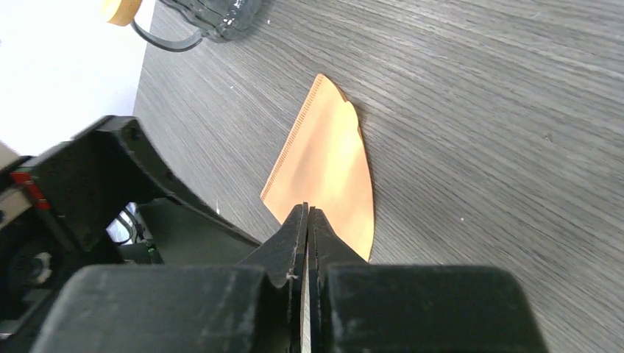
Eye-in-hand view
[request] Guess how far the spot at [18, 140] is from the lens. Give it in metres. Leave out the unit.
[reply] 0.520
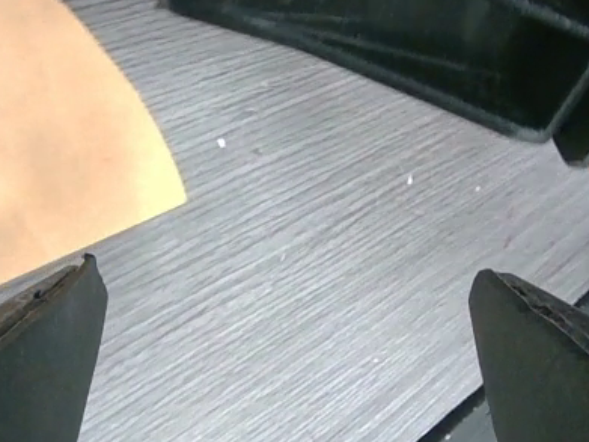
[request] Guess how far the spot at [177, 414] is from the lens. Give it in metres. Leave out the unit.
[reply] 0.219
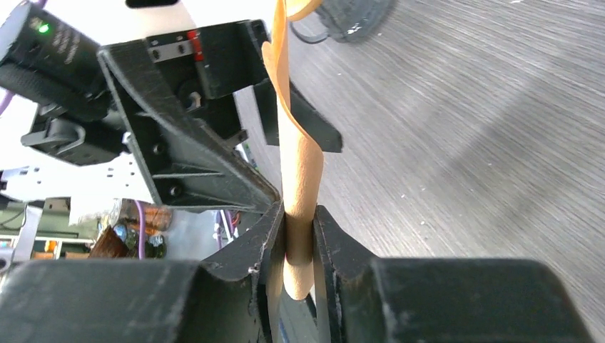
[request] Guess how far the spot at [571, 95] is from the lens. Give it in metres. Leave out the unit.
[reply] 0.224
